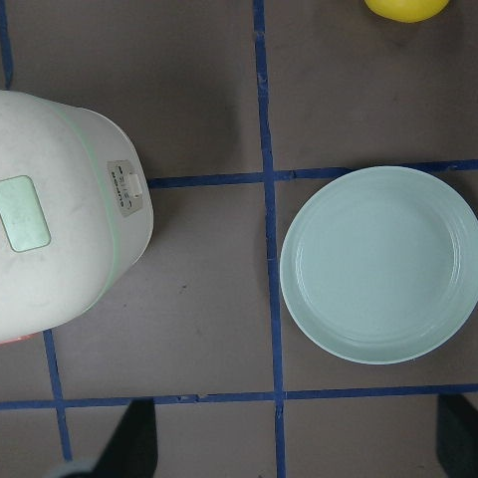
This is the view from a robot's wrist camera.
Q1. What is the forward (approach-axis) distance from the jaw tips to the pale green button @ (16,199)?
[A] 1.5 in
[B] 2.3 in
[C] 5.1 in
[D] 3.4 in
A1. C

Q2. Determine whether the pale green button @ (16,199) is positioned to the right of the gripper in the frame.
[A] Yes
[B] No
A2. B

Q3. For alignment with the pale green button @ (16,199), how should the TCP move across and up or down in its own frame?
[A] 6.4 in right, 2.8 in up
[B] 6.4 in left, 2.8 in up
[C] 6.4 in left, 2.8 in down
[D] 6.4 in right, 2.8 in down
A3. B

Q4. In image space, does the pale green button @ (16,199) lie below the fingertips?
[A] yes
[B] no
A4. B

